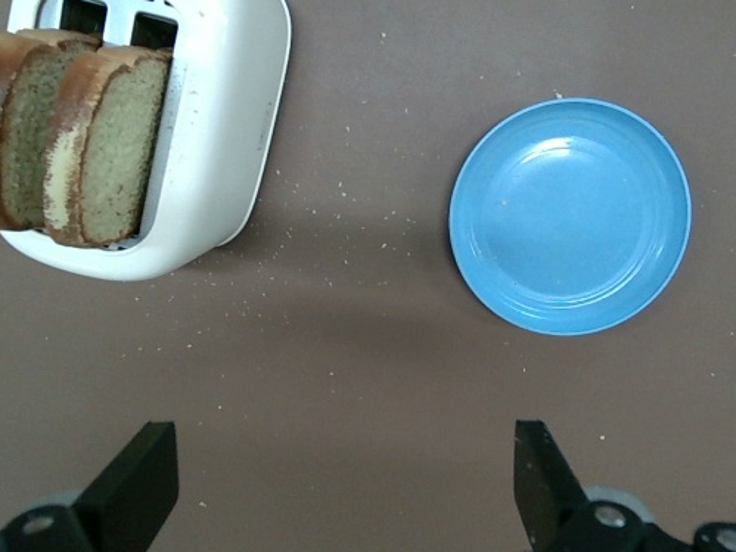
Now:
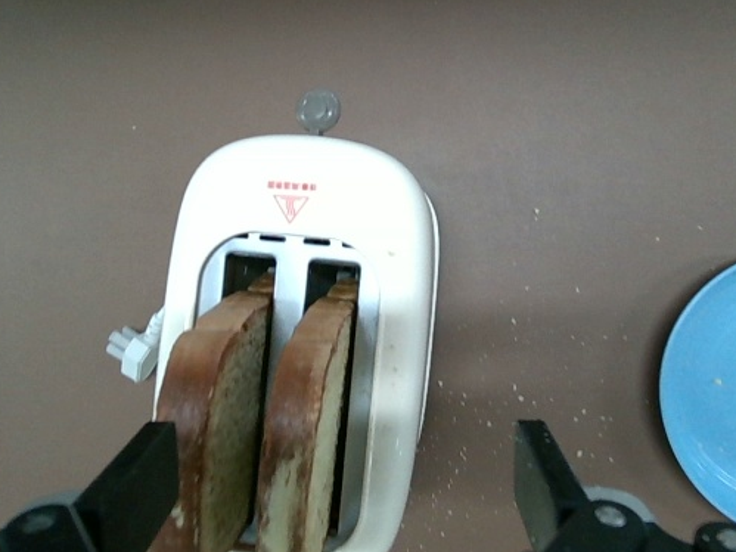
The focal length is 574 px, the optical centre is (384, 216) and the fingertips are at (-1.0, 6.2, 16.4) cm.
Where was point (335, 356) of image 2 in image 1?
[130, 77]
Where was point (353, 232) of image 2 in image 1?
out of view
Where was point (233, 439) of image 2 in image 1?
[42, 131]
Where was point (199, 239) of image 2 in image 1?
out of view
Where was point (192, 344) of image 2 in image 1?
[3, 39]
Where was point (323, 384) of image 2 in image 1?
[106, 85]
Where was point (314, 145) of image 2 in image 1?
out of view
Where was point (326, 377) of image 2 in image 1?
[111, 83]
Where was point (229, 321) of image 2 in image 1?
[46, 36]
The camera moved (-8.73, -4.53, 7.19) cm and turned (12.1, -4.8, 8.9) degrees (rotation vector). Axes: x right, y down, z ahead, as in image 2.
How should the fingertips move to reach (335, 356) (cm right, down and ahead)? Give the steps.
In image 1: (130, 77)
Lens distortion: small
Corrected for the turn = (130, 77) rotated by (-12.1, 4.8, -8.9) degrees = (182, 238)
Shift in x = 182 - 335 = -153 px
Pixels from centre = 182 - 384 = -202 px
Depth = (focal length × move right - pixels from centre × move ahead) / shift = (574 × (-8.73) - (-202) × 7.19) / (-153) = (-5011.02 - (-1452.38)) / (-153) = -3558.64 / (-153) = 23.3 cm
Right of the camera = (x - centre x) × depth / focal length = (335 - 384) × 23.3 / 574 = -2.0 cm
Down from the camera = (y - centre y) × depth / focal length = (356 - 216) × 23.3 / 574 = 5.7 cm
From the fingertips = (right, down, depth) - fingertips = (-2.0, 5.7, 23.3) - (-1.0, 6.2, 16.4) = (-1.0, -0.5, 6.9) cm
If I closed now, would that point be between the fingertips? no
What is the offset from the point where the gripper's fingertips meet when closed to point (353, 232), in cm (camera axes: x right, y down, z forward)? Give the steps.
In image 1: out of view, so can't triangulate
Depth ≈ 26.9 cm
Right of the camera = (x - centre x) × depth / focal length = (353 - 384) × 26.9 / 574 = -1.5 cm
Down from the camera = (y - centre y) × depth / focal length = (232 - 216) × 26.9 / 574 = 0.7 cm
From the fingertips = (right, down, depth) - fingertips = (-1.5, 0.7, 26.9) - (-1.0, 6.2, 16.4) = (-0.5, -5.5, 10.5) cm
If I closed now, would that point be between the fingertips? no
